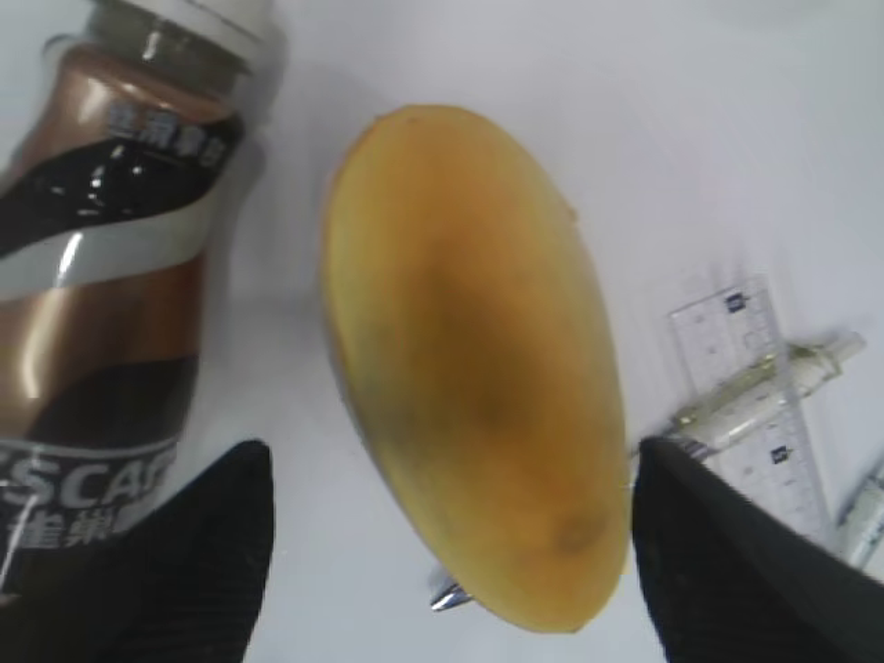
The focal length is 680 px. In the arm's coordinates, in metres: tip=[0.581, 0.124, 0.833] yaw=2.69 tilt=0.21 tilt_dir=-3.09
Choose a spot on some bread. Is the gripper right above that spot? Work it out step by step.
Bread: pixel (470, 365)
Going straight down, the gripper lands at: (447, 467)
Error right in the image ≈ 0.003 m
Error up in the image ≈ 0.021 m
Image right, in the arm's axes = (cos(yaw), sin(yaw)) = (cos(2.69), sin(2.69)) = (-0.900, 0.436)
Image up, in the arm's axes = (-sin(yaw), cos(yaw)) = (-0.436, -0.900)
Move = error right · image right + error up · image up = 0.003 · (-0.900, 0.436) + 0.021 · (-0.436, -0.900) = (-0.012, -0.018) m
New position = tip + move = (0.581, 0.124) + (-0.012, -0.018) = (0.569, 0.106) m
Distance to move = √((-0.012)² + (-0.018)²) = 0.022 m
Lined up (within 0.02 m)? 0.022 ≥ 0.02, so no
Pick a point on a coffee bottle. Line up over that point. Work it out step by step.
Coffee bottle: pixel (118, 264)
Going straight down, the gripper lands at: (447, 467)
Error right in the image ≈ -0.059 m
Error up in the image ≈ 0.037 m
Image right, in the arm's axes = (cos(yaw), sin(yaw)) = (cos(2.69), sin(2.69)) = (-0.900, 0.436)
Image up, in the arm's axes = (-sin(yaw), cos(yaw)) = (-0.436, -0.900)
Move = error right · image right + error up · image up = -0.059 · (-0.900, 0.436) + 0.037 · (-0.436, -0.900) = (0.037, -0.059) m
New position = tip + move = (0.581, 0.124) + (0.037, -0.059) = (0.618, 0.065) m
Distance to move = √(0.037² + (-0.059)²) = 0.070 m
Lined up before the move (within 0.02 m)? 0.070 ≥ 0.02, so no
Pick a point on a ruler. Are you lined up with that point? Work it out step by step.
Ruler: pixel (746, 401)
Going straight down, the gripper lands at: (447, 467)
Error right in the image ≈ 0.094 m
Error up in the image ≈ -0.013 m, ignoring height (the point only appears above the landing spot because of the viewpoint)
Image right, in the arm's axes = (cos(yaw), sin(yaw)) = (cos(2.69), sin(2.69)) = (-0.900, 0.436)
Image up, in the arm's axes = (-sin(yaw), cos(yaw)) = (-0.436, -0.900)
Move = error right · image right + error up · image up = 0.094 · (-0.900, 0.436) + (-0.013) · (-0.436, -0.900) = (-0.079, 0.053) m
New position = tip + move = (0.581, 0.124) + (-0.079, 0.053) = (0.502, 0.177) m
Distance to move = √((-0.079)² + 0.053²) = 0.095 m
Lined up (within 0.02 m)? 0.095 ≥ 0.02, so no
